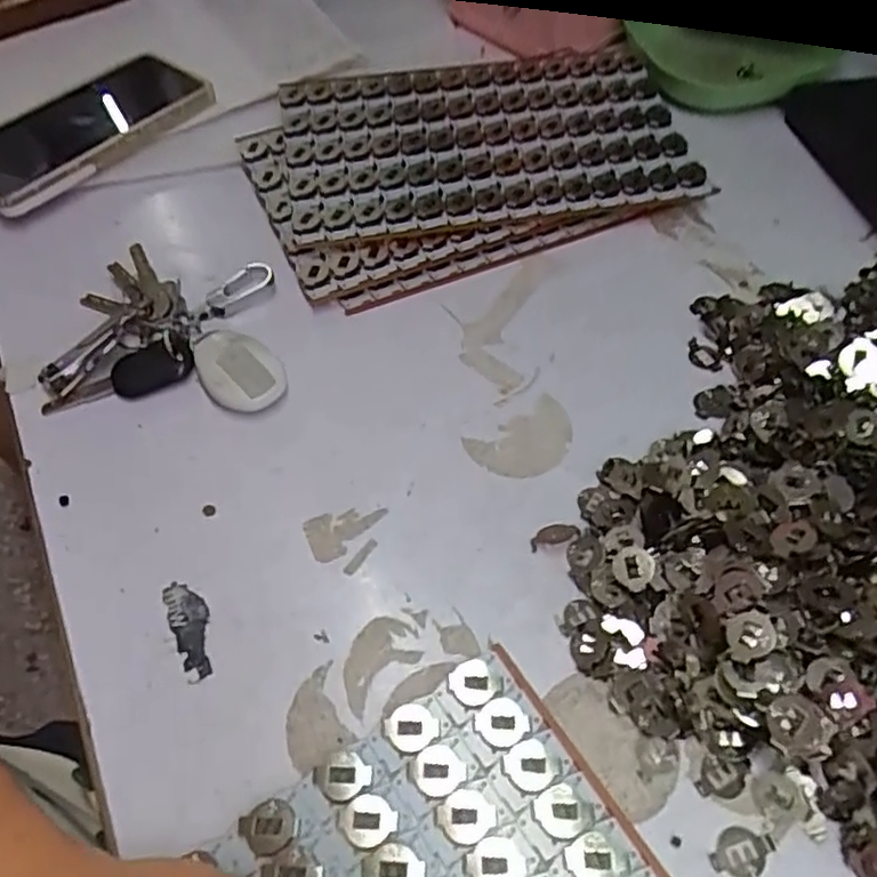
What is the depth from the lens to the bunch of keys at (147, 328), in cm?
39.5
